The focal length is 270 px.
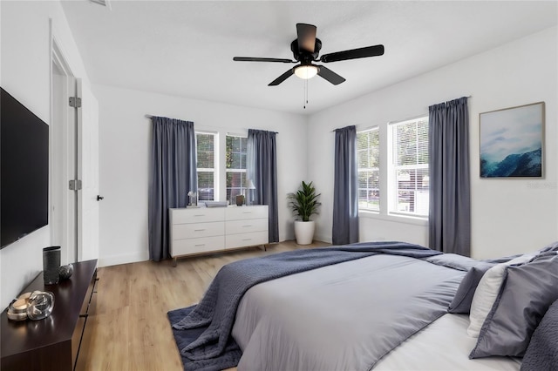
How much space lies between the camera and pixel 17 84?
1337 mm

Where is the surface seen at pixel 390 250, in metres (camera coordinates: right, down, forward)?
(0.96, 0.56, 2.33)

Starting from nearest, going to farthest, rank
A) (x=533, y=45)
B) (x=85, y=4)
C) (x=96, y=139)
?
(x=85, y=4) < (x=533, y=45) < (x=96, y=139)

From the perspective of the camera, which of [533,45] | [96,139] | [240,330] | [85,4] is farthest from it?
[96,139]

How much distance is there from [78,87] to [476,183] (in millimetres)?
4242

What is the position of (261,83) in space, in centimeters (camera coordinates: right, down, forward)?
(-25, -144, 379)

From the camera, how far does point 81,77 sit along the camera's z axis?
305cm

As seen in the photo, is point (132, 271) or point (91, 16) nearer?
point (91, 16)

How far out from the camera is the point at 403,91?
3838mm

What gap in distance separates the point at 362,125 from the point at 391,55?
152 centimetres

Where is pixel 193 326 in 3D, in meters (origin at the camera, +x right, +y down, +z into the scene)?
(-0.66, 1.08, 2.06)

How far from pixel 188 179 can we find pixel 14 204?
3.13 m

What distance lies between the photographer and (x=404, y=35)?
261cm

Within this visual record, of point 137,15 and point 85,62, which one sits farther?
point 85,62

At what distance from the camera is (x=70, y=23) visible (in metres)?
2.35

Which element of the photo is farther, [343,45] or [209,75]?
[209,75]

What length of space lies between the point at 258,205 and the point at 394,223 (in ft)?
7.20

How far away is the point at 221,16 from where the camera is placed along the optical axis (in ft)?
7.56

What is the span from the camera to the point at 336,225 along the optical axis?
4812 millimetres

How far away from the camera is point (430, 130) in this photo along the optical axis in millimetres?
3520

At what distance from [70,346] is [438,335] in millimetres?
1481

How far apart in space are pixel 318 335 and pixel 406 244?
1677 millimetres

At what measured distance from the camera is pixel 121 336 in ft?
6.64
